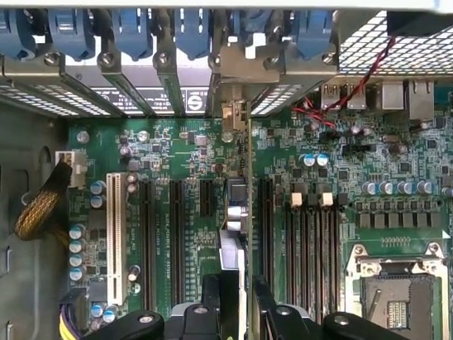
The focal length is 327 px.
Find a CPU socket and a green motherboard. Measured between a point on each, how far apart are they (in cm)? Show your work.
CPU socket: pixel (394, 303), depth ≈ 23.0 cm
Green motherboard: pixel (185, 143), depth ≈ 22.9 cm
Offset across the image ≈ 18.8 cm
Depth offset = 23.0 − 22.9 = 0.1 cm
Total distance = √(offset across the image² + depth offset²) = √(18.8² + 0.1²) = 18.8 cm
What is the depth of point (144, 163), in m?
0.227
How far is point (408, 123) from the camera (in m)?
0.225
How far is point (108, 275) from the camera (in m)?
0.214
